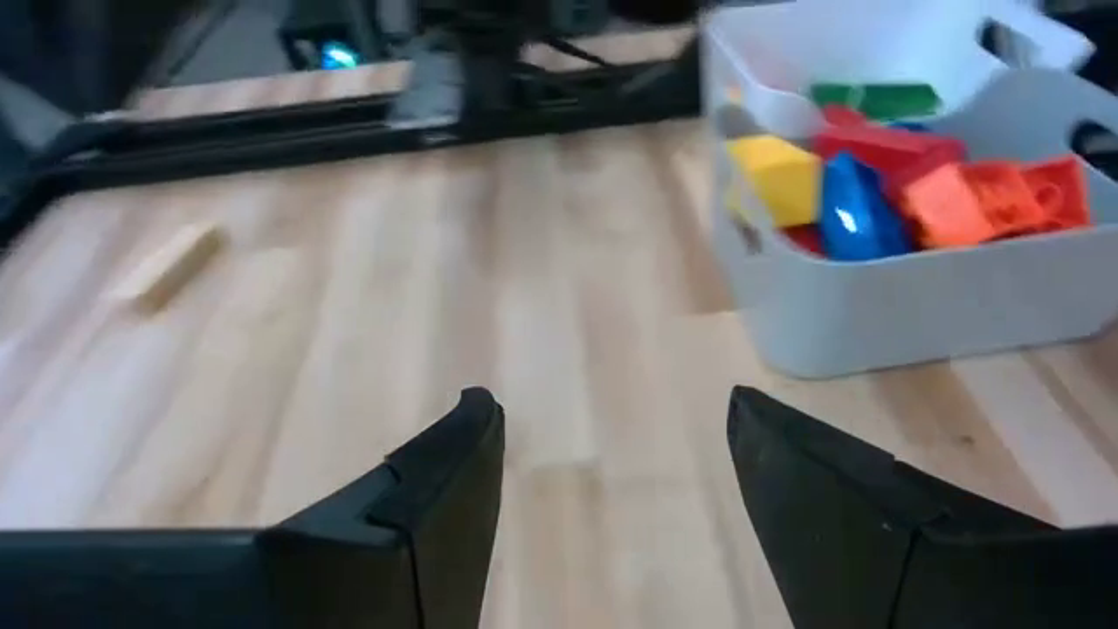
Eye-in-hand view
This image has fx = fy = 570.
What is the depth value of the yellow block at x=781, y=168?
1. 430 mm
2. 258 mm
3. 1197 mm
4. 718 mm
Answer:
2
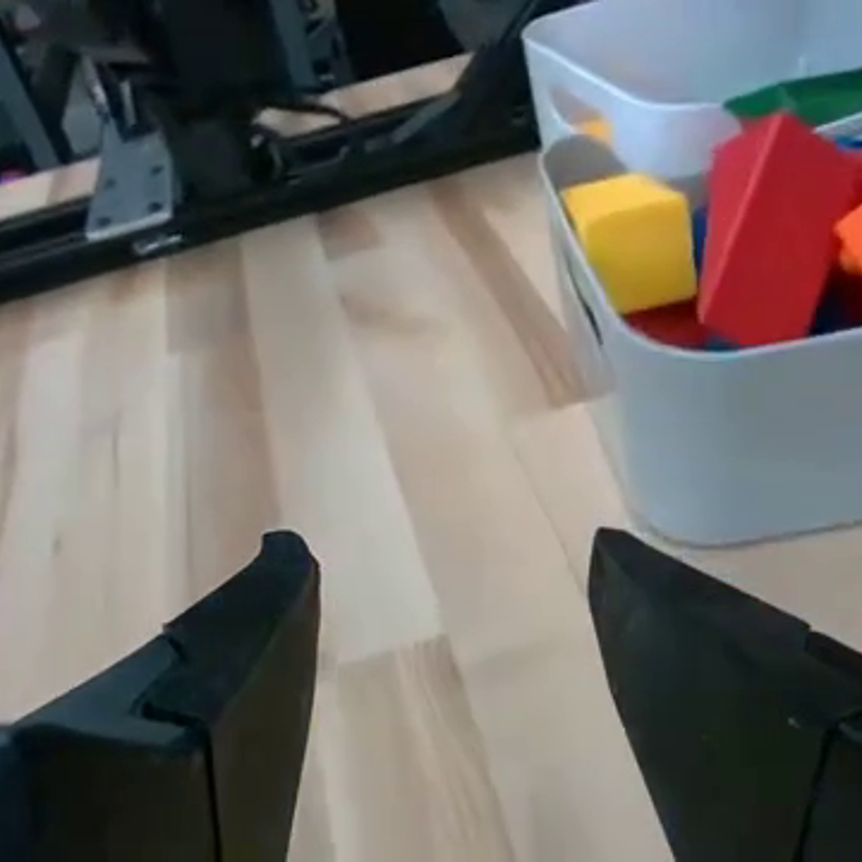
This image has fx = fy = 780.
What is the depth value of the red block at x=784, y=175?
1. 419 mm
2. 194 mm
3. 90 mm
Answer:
2
